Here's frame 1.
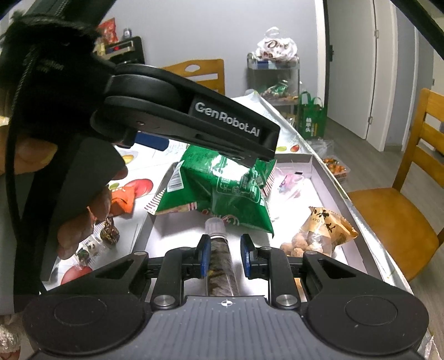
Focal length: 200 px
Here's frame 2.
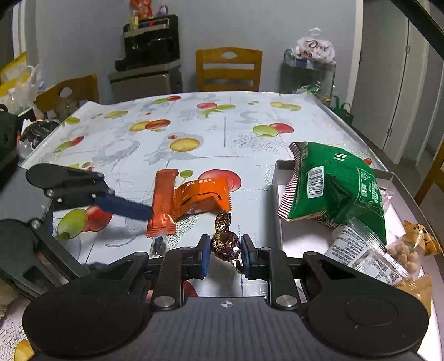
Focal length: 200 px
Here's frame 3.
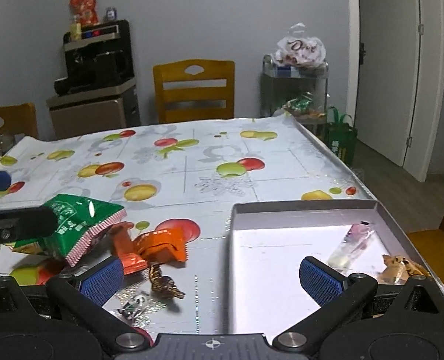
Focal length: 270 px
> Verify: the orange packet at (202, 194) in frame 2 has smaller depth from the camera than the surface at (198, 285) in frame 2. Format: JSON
{"value": false}
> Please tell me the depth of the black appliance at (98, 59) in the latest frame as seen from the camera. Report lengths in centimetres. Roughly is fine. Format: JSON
{"value_cm": 124}
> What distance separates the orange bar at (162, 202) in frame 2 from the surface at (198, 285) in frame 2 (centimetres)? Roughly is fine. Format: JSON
{"value_cm": 11}
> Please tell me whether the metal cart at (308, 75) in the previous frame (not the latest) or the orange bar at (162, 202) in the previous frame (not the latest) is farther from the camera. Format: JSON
{"value": "metal cart"}
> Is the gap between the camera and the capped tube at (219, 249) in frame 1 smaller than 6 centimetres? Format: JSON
{"value": false}
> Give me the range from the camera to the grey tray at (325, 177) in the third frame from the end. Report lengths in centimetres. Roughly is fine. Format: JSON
{"value_cm": 22}
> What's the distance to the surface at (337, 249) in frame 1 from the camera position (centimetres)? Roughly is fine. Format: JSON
{"value_cm": 17}
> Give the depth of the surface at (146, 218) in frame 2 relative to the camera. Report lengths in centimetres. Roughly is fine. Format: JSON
{"value_cm": 20}
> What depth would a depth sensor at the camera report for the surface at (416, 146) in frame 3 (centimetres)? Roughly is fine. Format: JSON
{"value_cm": 197}
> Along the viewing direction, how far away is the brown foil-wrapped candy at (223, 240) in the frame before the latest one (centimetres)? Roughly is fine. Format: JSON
{"value_cm": 14}
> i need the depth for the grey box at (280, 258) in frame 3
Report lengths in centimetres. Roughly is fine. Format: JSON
{"value_cm": 29}
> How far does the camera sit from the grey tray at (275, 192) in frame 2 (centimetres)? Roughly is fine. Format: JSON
{"value_cm": 22}
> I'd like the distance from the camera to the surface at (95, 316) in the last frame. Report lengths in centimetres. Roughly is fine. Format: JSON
{"value_cm": 6}
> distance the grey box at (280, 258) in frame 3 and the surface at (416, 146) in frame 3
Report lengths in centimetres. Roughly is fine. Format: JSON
{"value_cm": 239}
